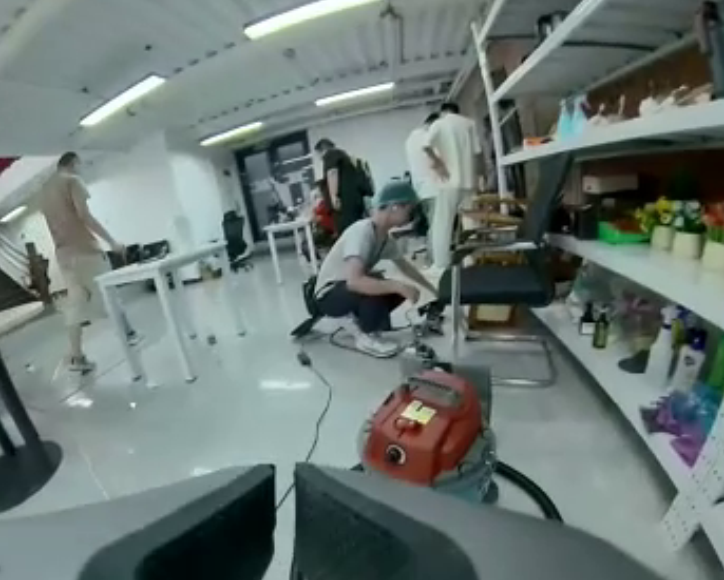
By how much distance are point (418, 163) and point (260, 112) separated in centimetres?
337.0

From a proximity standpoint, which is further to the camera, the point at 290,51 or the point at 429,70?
the point at 429,70

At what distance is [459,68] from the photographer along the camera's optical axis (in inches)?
188.74

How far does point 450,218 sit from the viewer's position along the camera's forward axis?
10.867 ft

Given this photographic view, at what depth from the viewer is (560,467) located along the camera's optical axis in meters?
0.992

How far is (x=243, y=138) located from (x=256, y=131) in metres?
0.268

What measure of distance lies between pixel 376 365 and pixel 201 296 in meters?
3.442

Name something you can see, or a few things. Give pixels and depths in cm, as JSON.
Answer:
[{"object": "vacuum cleaner", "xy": [431, 427], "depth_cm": 65.8}, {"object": "hose", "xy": [532, 494], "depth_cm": 89.4}]

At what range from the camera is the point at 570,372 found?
1517 mm

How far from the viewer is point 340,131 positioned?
5657 millimetres

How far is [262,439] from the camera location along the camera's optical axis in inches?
48.58

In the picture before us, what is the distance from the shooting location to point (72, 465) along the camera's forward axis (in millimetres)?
981

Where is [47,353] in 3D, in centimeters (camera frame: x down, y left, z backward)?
(70.9, 351.1, -245.5)

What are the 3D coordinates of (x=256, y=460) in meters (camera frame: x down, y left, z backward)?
(0.683, 0.392, -1.111)

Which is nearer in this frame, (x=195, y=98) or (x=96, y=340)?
(x=96, y=340)

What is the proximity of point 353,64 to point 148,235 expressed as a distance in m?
4.629

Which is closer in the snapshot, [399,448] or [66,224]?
[399,448]

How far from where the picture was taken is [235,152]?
5550 millimetres
